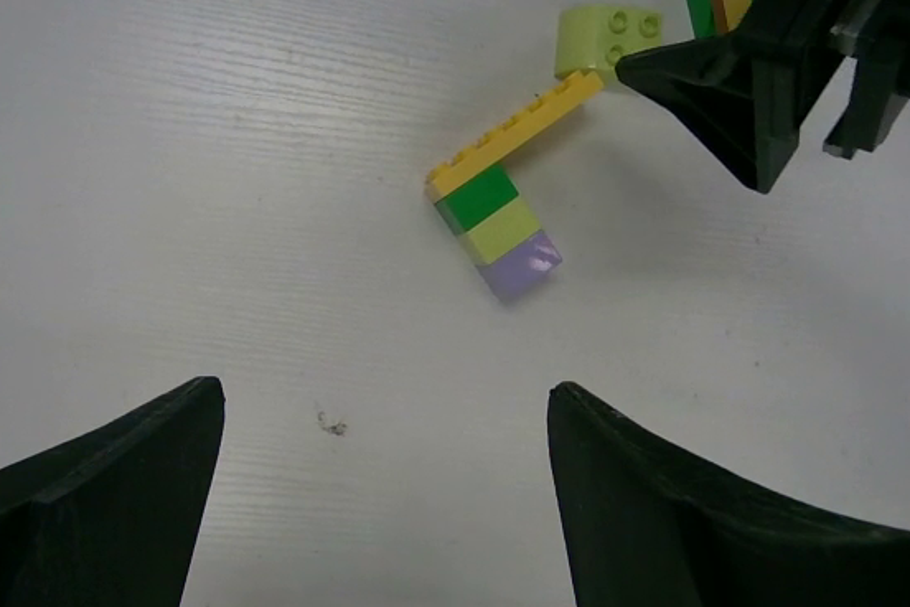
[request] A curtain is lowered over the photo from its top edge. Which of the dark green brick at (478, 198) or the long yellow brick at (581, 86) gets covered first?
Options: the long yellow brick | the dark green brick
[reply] the long yellow brick
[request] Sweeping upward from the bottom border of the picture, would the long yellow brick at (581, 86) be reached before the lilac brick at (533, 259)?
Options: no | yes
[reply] no
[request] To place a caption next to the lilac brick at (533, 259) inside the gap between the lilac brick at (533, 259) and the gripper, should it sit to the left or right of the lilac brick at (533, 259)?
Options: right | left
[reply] left
